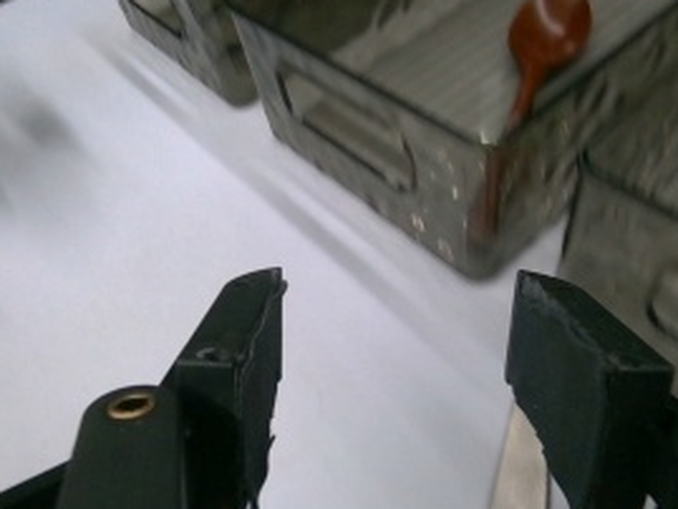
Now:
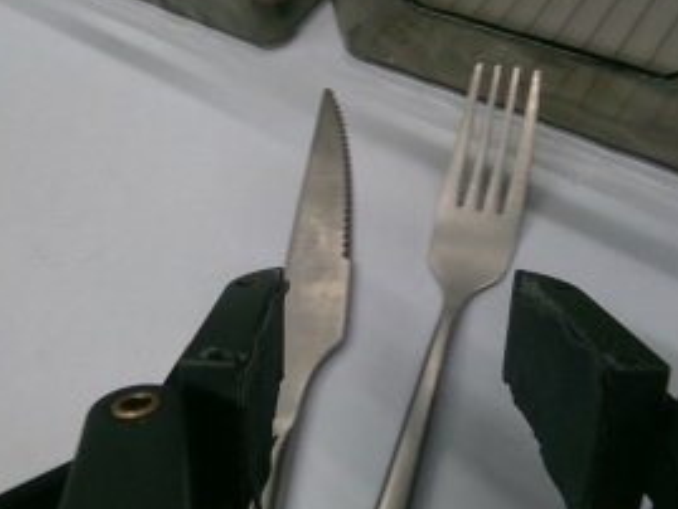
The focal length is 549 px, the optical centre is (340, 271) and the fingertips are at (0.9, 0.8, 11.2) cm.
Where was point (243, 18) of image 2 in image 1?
[455, 249]
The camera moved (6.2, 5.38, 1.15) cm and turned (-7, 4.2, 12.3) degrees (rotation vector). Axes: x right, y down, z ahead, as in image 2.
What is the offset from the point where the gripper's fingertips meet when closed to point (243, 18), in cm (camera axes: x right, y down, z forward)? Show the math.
In image 1: (455, 249)
Lens distortion: small
Without the rotation = (455, 249) rotated by (7, -4.2, -12.3) degrees = (401, 162)
Shift in x = 401 − 243 = 158 px
Pixels from centre = 401 − 340 = 61 px
Depth = (focal length × move right − pixels from centre × move ahead) ÷ shift = (549 × 6.2 − 61 × 1.15) ÷ 158 = (3403.8 − 70.15) ÷ 158 = 3333.65 ÷ 158 = 21.1 cm
Right of the camera = (x − centre x) × depth ÷ focal length = (243 − 340) × 21.1 ÷ 549 = -3.7 cm
Down from the camera = (y − centre y) × depth ÷ focal length = (18 − 271) × 21.1 ÷ 549 = -9.7 cm
From the fingertips = (right, down, depth) − fingertips = (-3.7, -9.7, 21.1) − (0.9, 0.8, 11.2) = (-4.6, -10.5, 9.9) cm
Is that point where the fingertips would close? no
